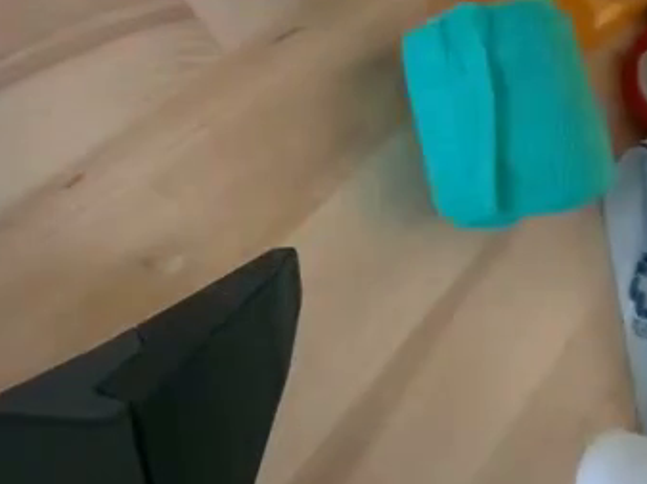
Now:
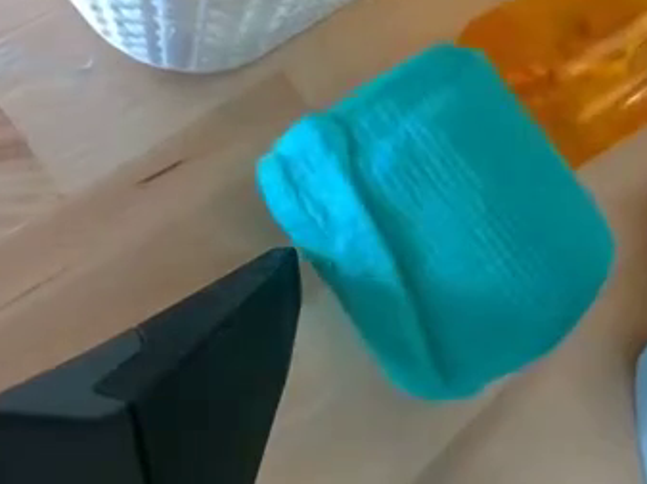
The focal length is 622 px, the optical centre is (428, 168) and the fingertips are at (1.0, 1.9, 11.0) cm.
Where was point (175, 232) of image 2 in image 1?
[300, 80]
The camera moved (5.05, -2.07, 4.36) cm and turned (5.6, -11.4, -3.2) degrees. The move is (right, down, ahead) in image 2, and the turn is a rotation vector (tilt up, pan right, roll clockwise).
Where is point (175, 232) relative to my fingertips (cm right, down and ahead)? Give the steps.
In image 1: (300, 80)
Lens distortion: small
Corrected for the turn = (300, 80) rotated by (-5.6, 11.4, 3.2) degrees = (429, 139)
Disparity in x = 429 - 175 = 254 px
Pixels from centre = 429 - 428 = 1 px
Depth = (focal length × move right - pixels from centre × move ahead) / disparity = (622 × 5.05 - 1 × 4.36) / 254 = (3141.1 - 4.36) / 254 = 3136.74 / 254 = 12.3 cm
Right of the camera = (x - centre x) × depth / focal length = (175 - 428) × 12.3 / 622 = -5.0 cm
Down from the camera = (y - centre y) × depth / focal length = (232 - 168) × 12.3 / 622 = 1.3 cm
Offset = (right, down, depth) - fingertips = (-5.0, 1.3, 12.3) - (1.0, 1.9, 11.0) = (-6.0, -0.6, 1.3) cm
Between the fingers? no
